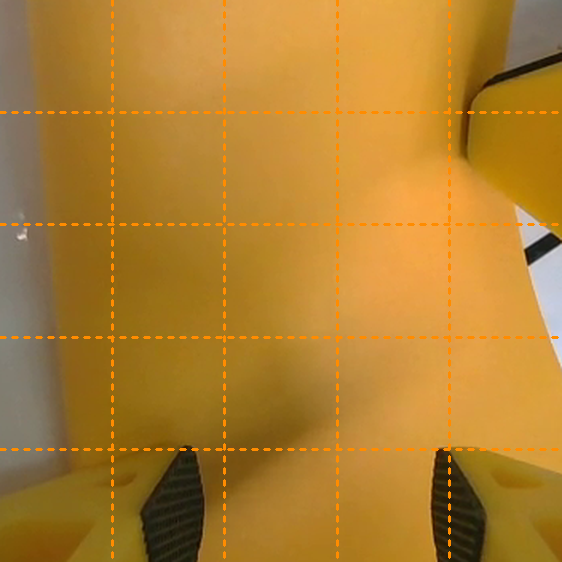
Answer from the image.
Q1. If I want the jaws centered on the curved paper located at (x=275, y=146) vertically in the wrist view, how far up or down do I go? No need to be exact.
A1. Up: 4 centimetres.

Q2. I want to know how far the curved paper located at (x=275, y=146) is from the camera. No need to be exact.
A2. 10 centimetres.

